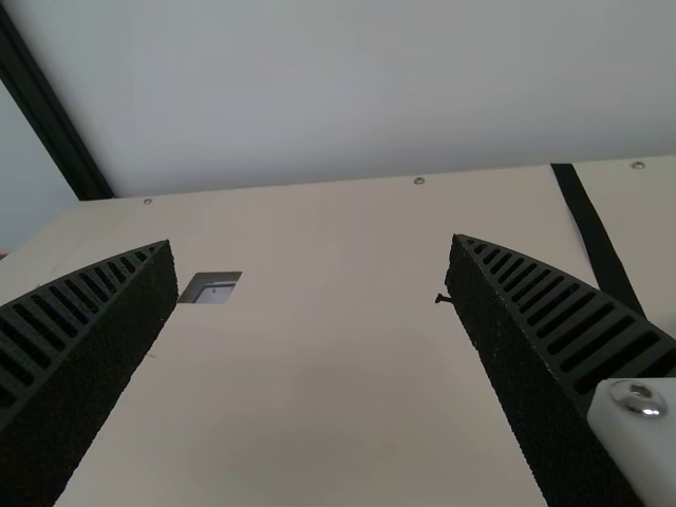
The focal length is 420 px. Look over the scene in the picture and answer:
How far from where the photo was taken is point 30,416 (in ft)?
0.216

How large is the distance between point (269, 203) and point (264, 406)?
12.85 inches

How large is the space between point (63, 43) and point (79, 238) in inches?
11.16

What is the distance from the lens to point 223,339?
1.307 ft

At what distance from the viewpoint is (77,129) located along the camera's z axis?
68.6 cm

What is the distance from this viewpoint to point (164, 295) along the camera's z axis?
0.114 meters

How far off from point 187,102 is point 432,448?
22.66 inches

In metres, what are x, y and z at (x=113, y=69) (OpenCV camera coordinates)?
(-0.334, -0.273, 0.609)

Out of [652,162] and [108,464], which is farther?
[652,162]

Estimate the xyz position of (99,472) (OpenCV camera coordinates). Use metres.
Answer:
(-0.182, 0.167, 0.313)

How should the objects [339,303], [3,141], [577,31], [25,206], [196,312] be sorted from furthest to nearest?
[25,206], [3,141], [577,31], [196,312], [339,303]

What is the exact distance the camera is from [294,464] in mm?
289

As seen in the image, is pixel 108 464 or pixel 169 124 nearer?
pixel 108 464

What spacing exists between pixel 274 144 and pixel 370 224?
233 millimetres

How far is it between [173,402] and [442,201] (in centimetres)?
36.5

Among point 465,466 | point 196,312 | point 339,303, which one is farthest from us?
point 196,312

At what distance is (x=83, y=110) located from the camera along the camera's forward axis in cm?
66.2

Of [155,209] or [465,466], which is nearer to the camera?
[465,466]

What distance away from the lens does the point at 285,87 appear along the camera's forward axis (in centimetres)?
57.9

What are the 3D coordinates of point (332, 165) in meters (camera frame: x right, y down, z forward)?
(-0.010, -0.135, 0.638)

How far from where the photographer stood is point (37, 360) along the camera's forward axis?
0.244 ft

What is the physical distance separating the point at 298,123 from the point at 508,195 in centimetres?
31.2

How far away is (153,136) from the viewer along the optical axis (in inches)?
26.37
